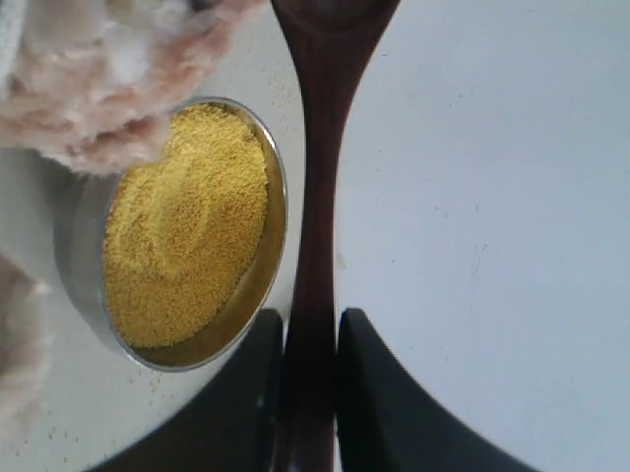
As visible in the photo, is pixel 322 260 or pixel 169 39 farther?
pixel 169 39

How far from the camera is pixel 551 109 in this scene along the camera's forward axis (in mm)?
399

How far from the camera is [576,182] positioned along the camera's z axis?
401 millimetres

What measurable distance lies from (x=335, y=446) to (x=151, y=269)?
16.7 cm

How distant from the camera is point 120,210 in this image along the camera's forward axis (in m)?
0.22

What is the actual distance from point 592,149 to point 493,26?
0.423 ft

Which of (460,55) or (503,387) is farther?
(503,387)

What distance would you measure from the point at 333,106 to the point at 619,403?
44.8cm

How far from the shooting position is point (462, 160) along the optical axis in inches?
17.63

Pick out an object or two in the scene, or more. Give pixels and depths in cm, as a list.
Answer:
- dark wooden spoon [317, 178]: 10.8 cm
- steel bowl [76, 257]: 20.3 cm

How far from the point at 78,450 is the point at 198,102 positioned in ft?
0.68

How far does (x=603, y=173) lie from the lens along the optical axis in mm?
389

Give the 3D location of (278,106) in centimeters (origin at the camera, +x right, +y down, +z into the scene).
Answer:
(-2.9, -9.0, 39.9)

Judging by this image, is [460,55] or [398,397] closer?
[398,397]

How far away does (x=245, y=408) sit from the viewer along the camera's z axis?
0.07 metres

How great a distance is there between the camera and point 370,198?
20.00 inches

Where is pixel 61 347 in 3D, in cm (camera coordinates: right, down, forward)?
(-13.2, 6.9, 25.7)

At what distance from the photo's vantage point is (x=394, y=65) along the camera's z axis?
461 millimetres
